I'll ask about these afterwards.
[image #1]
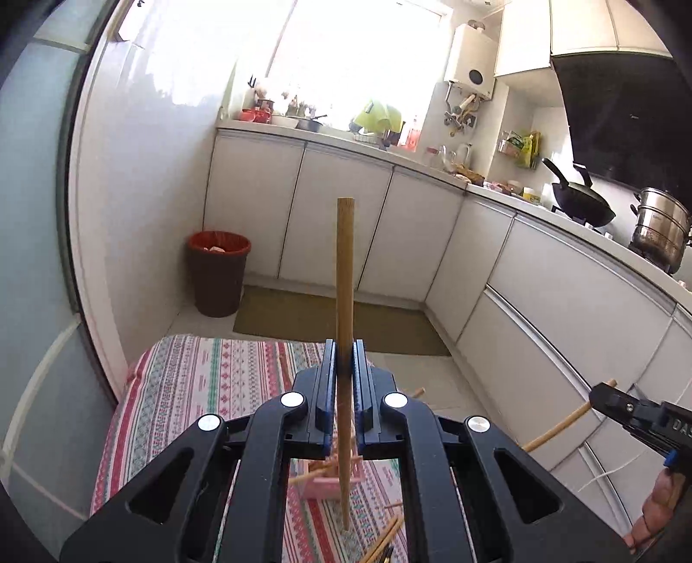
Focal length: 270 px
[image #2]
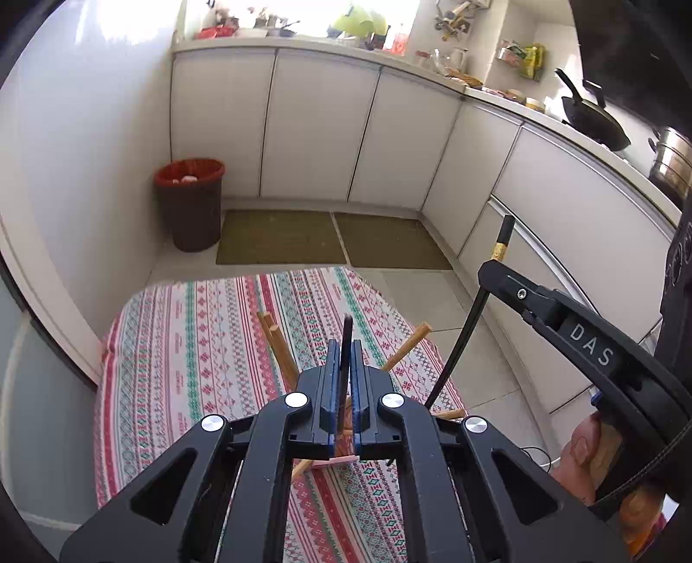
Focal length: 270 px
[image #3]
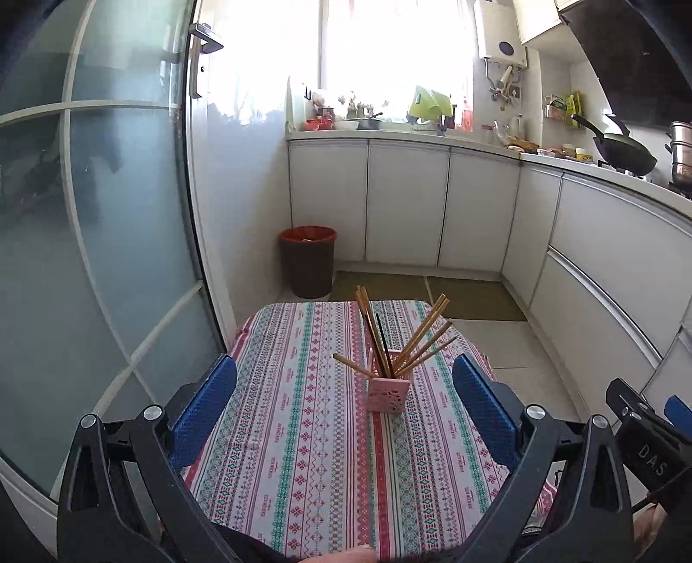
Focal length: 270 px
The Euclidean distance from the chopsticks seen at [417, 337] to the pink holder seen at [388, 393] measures 107 millimetres.
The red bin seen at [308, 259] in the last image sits 1175 millimetres from the camera.
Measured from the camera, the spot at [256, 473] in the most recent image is 329 millimetres away.
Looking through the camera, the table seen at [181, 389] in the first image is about 402 millimetres away.
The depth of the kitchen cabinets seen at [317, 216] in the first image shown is 1156 millimetres.
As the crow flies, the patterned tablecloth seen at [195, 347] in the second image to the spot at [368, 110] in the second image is 1006 millimetres.
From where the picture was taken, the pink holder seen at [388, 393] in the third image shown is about 419 millimetres away.
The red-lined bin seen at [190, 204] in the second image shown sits 748 millimetres from the camera.
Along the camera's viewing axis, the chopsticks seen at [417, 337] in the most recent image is 440 millimetres out.
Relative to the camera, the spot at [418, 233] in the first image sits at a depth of 1264 millimetres.
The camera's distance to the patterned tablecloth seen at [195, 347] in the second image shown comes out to 378 millimetres.
